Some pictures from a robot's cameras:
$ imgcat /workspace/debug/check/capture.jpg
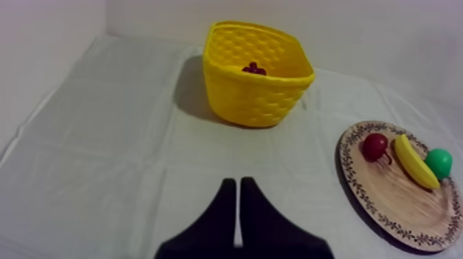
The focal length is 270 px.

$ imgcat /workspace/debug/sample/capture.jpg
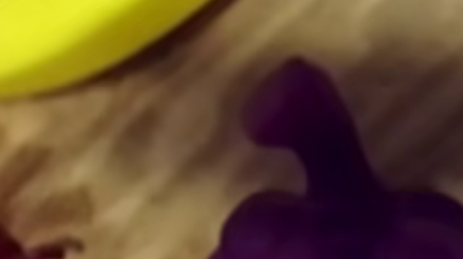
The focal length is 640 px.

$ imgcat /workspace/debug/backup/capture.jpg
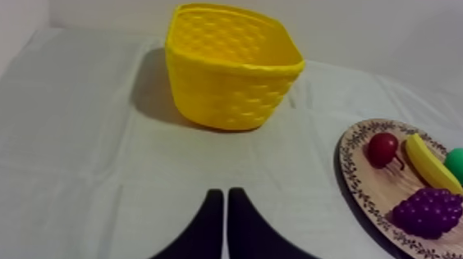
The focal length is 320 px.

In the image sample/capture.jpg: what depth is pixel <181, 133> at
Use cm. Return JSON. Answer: {"answer_cm": 18.1}
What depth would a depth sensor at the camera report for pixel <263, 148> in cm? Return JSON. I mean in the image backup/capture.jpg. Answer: {"answer_cm": 44.4}
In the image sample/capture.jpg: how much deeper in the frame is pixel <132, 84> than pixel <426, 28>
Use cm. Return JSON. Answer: {"answer_cm": 2.8}
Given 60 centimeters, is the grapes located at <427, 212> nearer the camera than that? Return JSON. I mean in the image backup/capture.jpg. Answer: {"answer": true}
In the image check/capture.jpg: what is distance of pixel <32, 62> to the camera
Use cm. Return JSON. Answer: {"answer_cm": 37.7}
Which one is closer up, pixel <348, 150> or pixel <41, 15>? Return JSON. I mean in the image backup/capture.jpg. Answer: {"answer": "pixel <348, 150>"}
